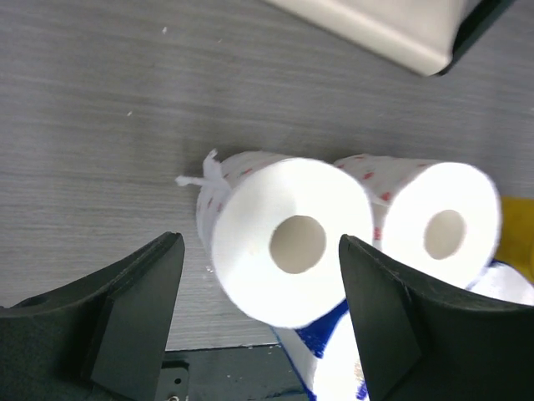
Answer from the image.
Query: Between the yellow cup and the roll at x=275, y=213, which lies closer to the gripper fingers?
Result: I'd say the roll.
